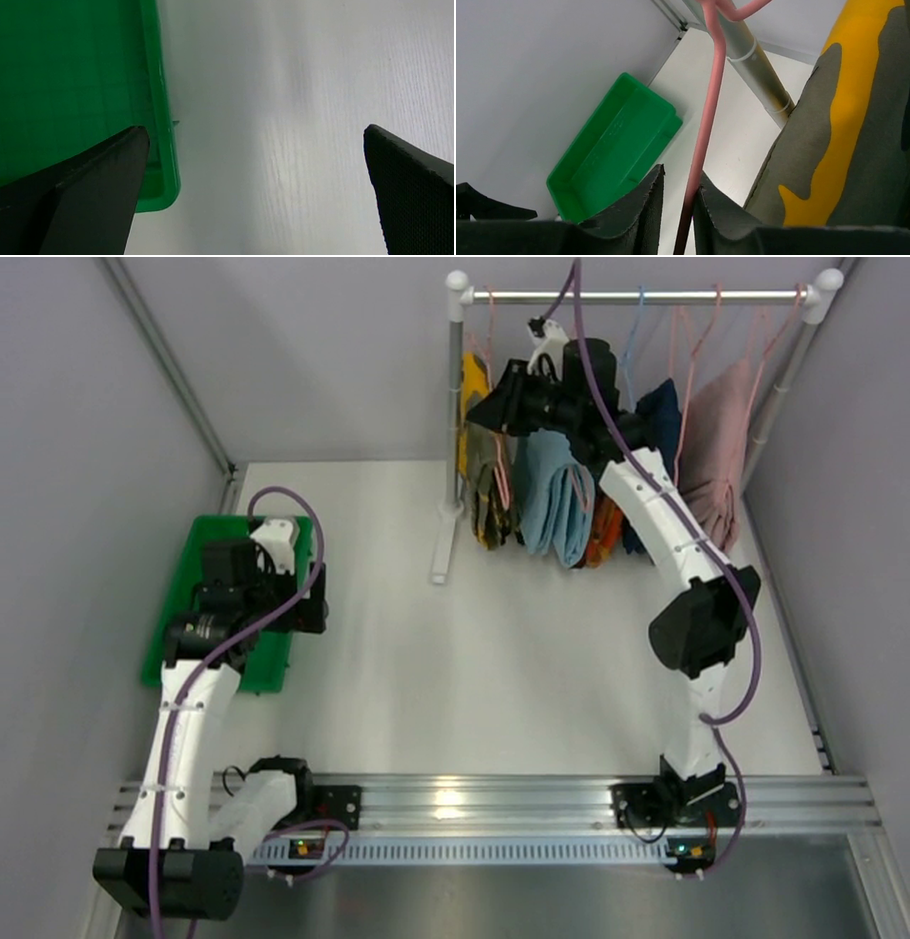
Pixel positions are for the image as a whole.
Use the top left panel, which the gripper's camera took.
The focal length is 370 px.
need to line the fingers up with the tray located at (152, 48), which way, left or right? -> Left, judging by the image.
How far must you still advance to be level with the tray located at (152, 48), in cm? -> Around 13.5cm to go.
